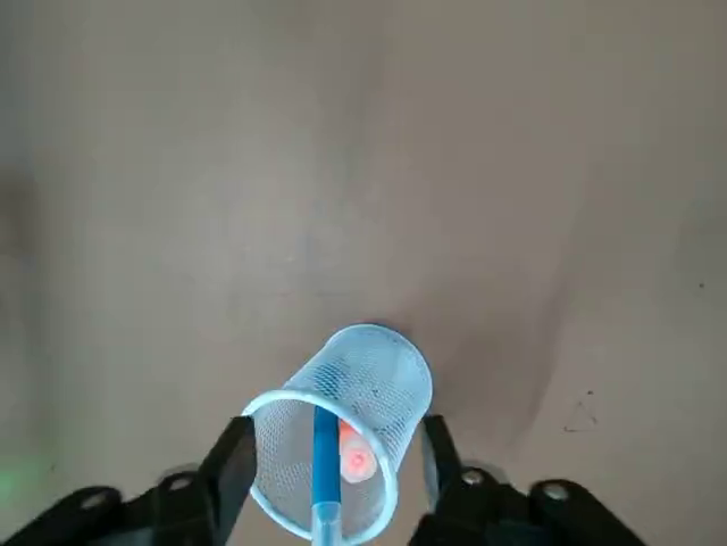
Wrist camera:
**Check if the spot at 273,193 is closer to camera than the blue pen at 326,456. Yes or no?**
No.

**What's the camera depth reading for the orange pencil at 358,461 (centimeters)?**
Looks like 23.5cm.

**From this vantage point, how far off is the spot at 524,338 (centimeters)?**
Around 25.9cm.

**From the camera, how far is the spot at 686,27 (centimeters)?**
Close to 19.5cm.

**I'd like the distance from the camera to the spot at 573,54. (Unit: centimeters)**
21.3cm or so.

